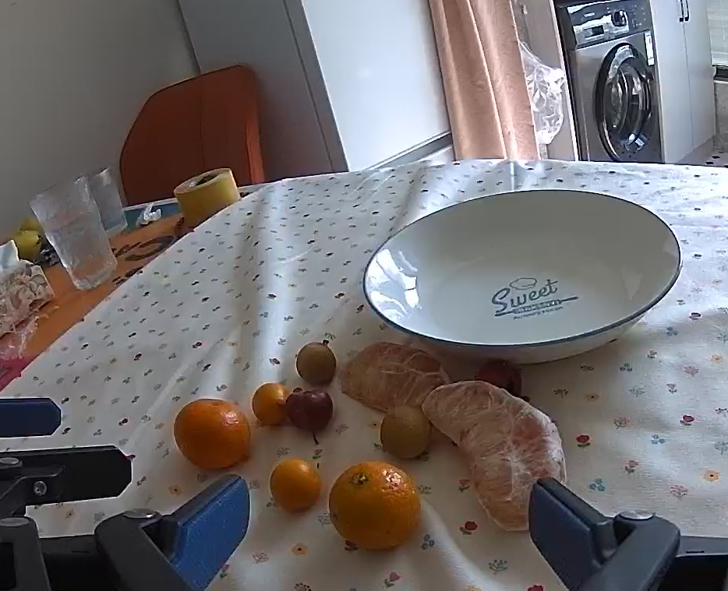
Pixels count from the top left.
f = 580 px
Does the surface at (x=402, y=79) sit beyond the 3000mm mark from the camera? No
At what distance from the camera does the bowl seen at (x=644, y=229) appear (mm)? Roughly 365mm
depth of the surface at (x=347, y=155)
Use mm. Roughly 1227mm
